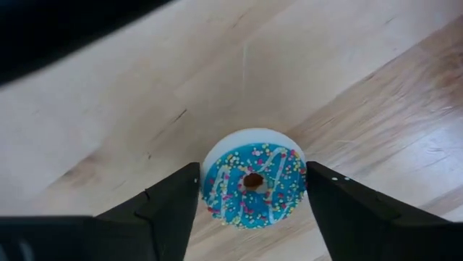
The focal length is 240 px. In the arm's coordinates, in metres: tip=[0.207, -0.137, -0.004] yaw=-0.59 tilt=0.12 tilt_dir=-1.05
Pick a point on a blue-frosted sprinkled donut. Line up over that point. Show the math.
Blue-frosted sprinkled donut: pixel (252, 186)
Spot straight below the gripper: (255, 174)
Gap right in the image ≈ -0.002 m
Gap up in the image ≈ 0.000 m
Image right, in the arm's axes = (cos(yaw), sin(yaw)) = (cos(-0.59), sin(-0.59)) = (0.831, -0.556)
Image up, in the arm's axes = (-sin(yaw), cos(yaw)) = (0.556, 0.831)
Move = gap right × image right + gap up × image up = -0.002 × (0.831, -0.556) + 0.000 × (0.556, 0.831) = (-0.002, 0.001) m
Target = tip + move = (0.207, -0.137) + (-0.002, 0.001) = (0.205, -0.136) m
Distance to move = √((-0.002)² + 0.001²) = 0.002 m
Lined up before the move (within 0.02 m)? 0.002 < 0.02, so yes
